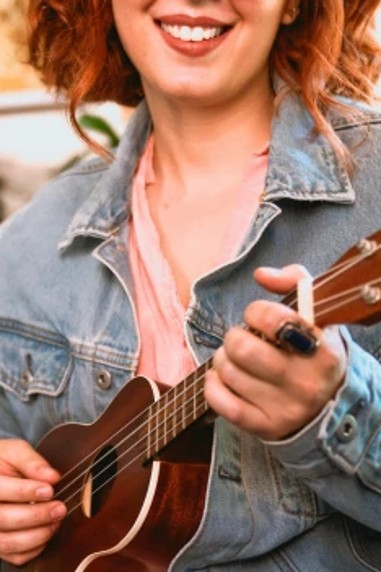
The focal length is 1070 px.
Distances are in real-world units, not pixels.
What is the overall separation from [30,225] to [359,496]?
0.67 meters

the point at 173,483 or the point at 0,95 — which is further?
the point at 0,95

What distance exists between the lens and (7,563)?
1.33m

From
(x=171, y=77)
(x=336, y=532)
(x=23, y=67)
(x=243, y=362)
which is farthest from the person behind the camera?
(x=23, y=67)

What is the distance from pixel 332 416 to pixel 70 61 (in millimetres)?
832

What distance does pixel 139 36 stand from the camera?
4.30 feet

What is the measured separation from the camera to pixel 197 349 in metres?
1.16

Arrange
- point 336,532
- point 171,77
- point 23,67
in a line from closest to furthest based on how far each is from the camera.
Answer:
point 336,532 → point 171,77 → point 23,67

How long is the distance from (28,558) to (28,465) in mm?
110

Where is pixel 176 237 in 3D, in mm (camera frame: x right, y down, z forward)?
(-17, -59, 1311)

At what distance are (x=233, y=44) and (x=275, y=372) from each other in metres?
0.54

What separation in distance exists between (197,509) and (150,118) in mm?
578

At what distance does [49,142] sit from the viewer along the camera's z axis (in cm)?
390

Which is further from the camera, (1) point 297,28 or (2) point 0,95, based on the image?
(2) point 0,95

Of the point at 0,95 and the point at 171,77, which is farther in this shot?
the point at 0,95

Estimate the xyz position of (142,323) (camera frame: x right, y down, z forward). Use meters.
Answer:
(-0.06, 0.04, 1.26)

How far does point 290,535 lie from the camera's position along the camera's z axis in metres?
1.06

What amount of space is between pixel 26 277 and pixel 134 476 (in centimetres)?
39

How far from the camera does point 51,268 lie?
1.37 m

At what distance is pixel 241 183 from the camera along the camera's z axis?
4.23 feet

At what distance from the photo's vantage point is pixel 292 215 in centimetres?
118

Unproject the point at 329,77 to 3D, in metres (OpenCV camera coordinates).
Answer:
(0.17, -0.25, 1.31)

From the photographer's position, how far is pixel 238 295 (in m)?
1.17
